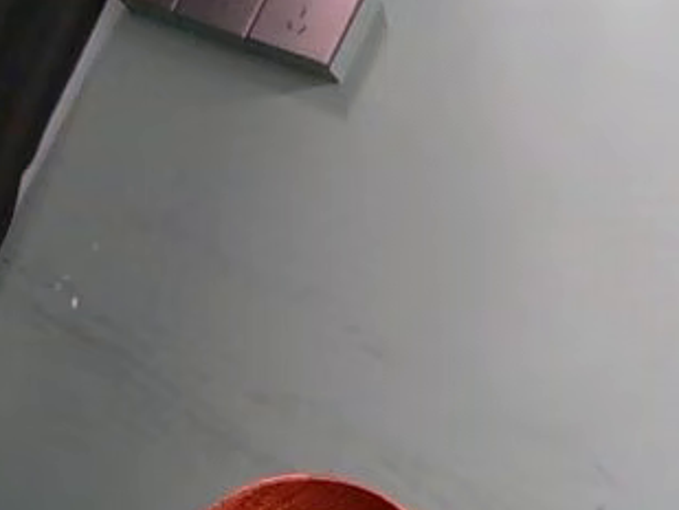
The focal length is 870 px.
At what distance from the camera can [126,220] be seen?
2.720 feet

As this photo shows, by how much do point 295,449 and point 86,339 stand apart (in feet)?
0.785

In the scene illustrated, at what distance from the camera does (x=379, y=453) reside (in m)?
0.704

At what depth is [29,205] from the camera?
0.873 metres

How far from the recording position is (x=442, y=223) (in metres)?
0.729

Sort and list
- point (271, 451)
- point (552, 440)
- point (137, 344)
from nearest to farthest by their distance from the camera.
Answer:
1. point (552, 440)
2. point (271, 451)
3. point (137, 344)

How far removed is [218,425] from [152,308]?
0.130 m

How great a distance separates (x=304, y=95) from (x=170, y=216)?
16.9cm

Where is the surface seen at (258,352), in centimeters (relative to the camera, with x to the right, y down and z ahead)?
(-7.2, 8.6, 75.5)

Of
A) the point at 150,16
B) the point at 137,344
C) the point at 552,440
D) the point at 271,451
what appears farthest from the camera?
the point at 150,16

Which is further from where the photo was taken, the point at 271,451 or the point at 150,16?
the point at 150,16

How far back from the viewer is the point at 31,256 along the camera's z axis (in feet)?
2.814

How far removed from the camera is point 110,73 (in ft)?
2.863

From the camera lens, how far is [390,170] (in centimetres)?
75.3

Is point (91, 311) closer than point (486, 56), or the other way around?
point (486, 56)

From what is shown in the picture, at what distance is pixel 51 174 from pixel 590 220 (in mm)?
524

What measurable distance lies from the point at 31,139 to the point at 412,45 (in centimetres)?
39.0

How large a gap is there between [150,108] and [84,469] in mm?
355

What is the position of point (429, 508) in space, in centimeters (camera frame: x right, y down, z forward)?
(6.9, 19.9, 68.3)

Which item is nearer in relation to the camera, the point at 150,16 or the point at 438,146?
the point at 438,146

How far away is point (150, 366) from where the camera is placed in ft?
2.582

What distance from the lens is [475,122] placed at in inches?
29.06

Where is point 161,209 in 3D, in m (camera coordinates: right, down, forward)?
(-0.171, -0.043, 0.819)
